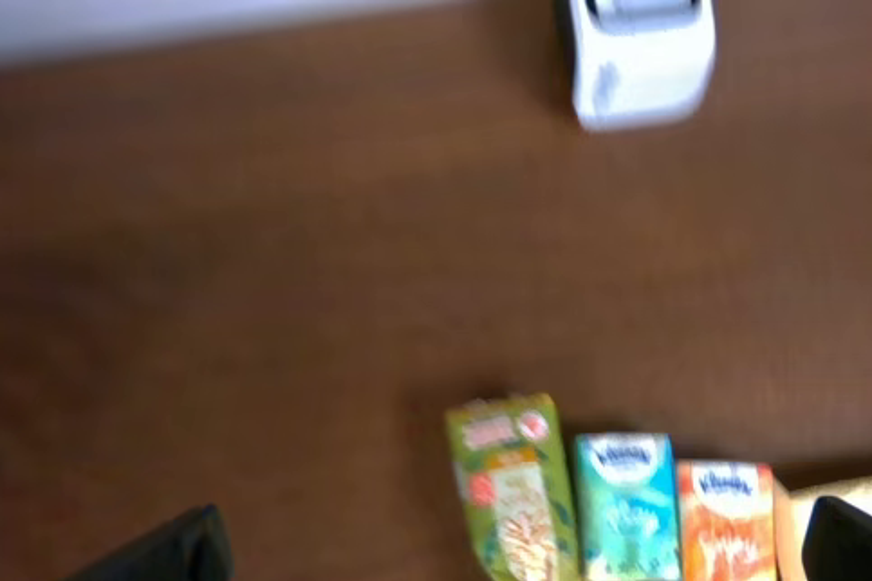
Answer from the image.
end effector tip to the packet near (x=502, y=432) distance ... 19.9 cm
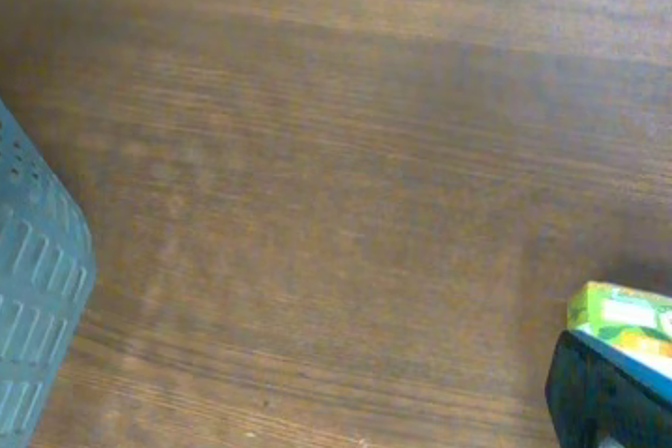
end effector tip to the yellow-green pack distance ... 31.1 cm
